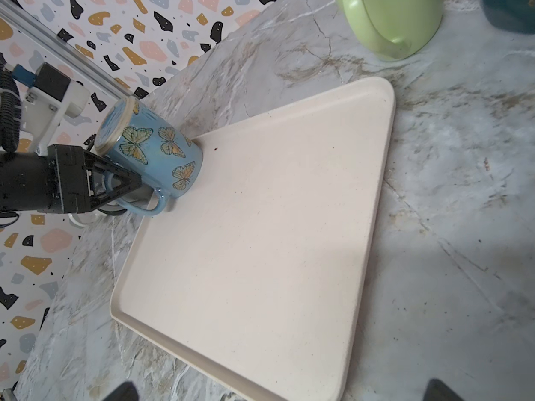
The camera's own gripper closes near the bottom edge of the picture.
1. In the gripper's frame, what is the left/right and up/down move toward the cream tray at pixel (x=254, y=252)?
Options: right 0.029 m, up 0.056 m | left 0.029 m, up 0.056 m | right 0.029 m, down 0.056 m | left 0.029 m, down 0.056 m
left 0.029 m, down 0.056 m
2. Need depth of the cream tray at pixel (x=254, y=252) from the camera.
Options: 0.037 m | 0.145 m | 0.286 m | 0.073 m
0.286 m
